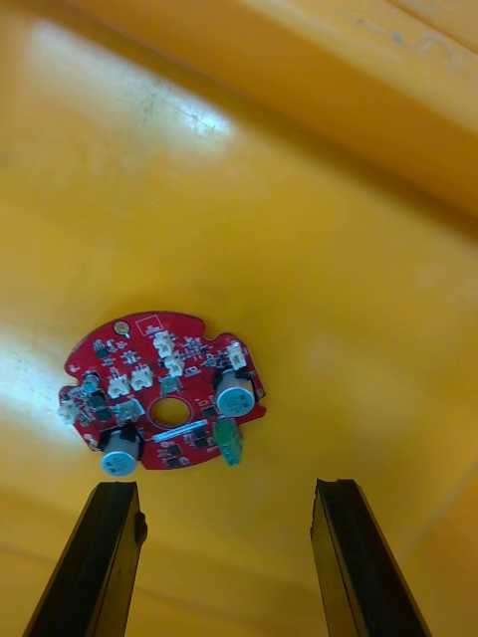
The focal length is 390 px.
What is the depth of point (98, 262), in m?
0.171
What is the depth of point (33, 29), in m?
0.143
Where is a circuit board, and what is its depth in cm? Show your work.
Pixel: (117, 374)
Endpoints: (60, 390), (263, 390)
Size in the image = 263 - 60 = 203 px
Real size ≈ 9.6 cm
Depth = focal length · real size / size in the image = 390 · 9.6 / 203 = 18.4 cm
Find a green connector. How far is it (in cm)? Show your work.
Pixel: (228, 436)
Endpoints: (222, 419), (237, 464)
Size in the image = √((237 - 222)² + (464 - 419)²) = 47 px
Real size ≈ 2.2 cm
Depth = focal length · real size / size in the image = 390 · 2.2 / 47 = 18.3 cm
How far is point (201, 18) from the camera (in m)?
0.105
